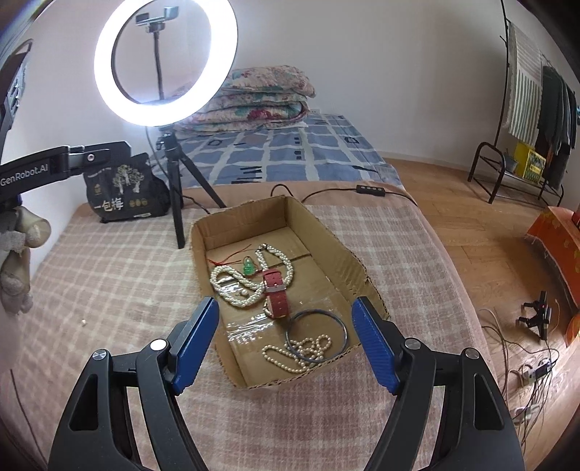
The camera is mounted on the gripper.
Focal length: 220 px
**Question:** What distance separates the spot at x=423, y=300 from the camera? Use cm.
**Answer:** 26.2 cm, roughly.

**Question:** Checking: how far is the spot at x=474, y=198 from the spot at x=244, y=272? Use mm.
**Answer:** roughly 1607 mm

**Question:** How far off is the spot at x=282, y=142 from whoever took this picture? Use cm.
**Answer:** Estimated at 80.9 cm.

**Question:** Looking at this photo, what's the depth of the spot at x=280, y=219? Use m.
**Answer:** The camera is 0.384 m from the spot at x=280, y=219.

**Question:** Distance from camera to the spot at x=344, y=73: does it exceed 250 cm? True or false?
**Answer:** false

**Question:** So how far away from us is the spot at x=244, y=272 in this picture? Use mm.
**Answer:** About 311 mm.

